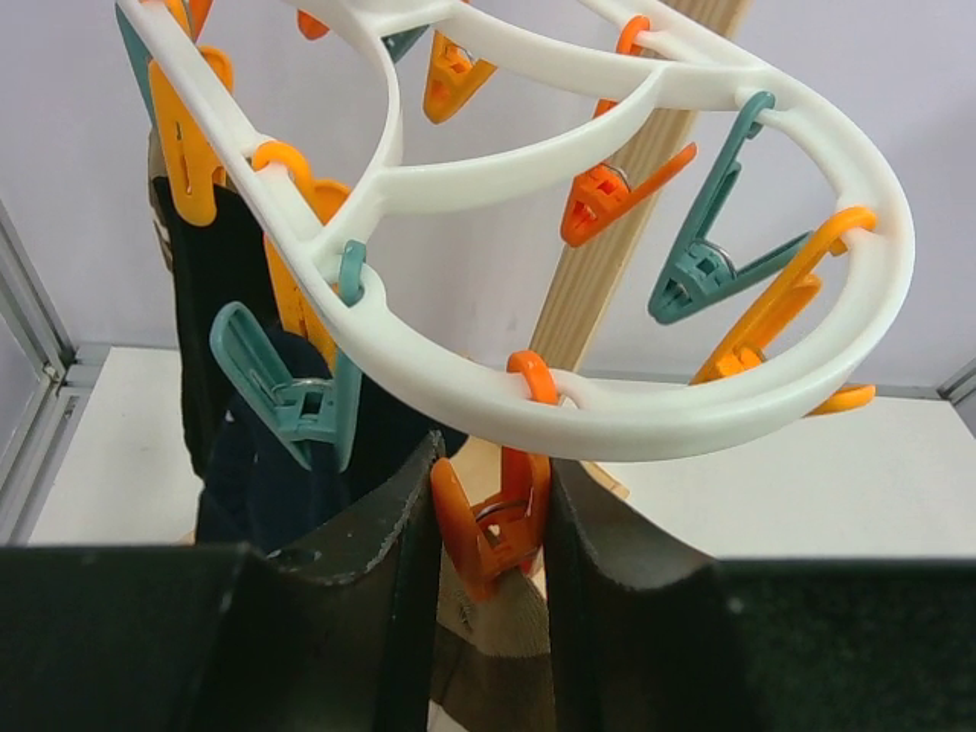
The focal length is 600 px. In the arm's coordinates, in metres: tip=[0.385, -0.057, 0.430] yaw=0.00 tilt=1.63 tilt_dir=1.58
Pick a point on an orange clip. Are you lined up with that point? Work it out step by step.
Orange clip: at (496, 525)
Spot straight below the gripper: below the image
Gap right in the image ≈ -0.001 m
Gap up in the image ≈ -0.029 m (measured parallel to the ground, though from here the point appears above the landing spot)
Image right, in the arm's axes = (cos(yaw), sin(yaw)) = (cos(0.00), sin(0.00)) = (1.000, 0.000)
Image up, in the arm's axes = (-sin(yaw), cos(yaw)) = (0.000, 1.000)
Move = gap right × image right + gap up × image up = -0.001 × (1.000, 0.000) + (-0.029) × (0.000, 1.000) = (-0.001, -0.029) m
Target = tip + move = (0.385, -0.057) + (-0.001, -0.029) = (0.384, -0.086) m
Distance to move = √((-0.001)² + (-0.029)²) = 0.029 m
Lined up (within 0.02 m)? 0.029 ≥ 0.02, so no
